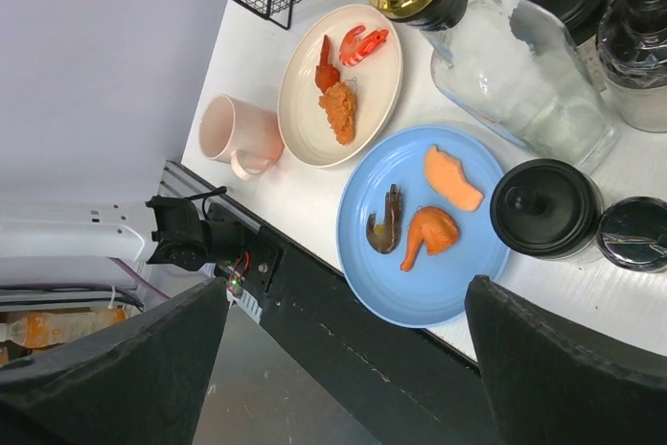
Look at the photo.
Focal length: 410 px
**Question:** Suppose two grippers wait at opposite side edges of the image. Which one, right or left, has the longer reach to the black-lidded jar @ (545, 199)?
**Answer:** Left

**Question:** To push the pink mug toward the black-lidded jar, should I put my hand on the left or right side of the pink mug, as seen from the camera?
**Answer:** Left

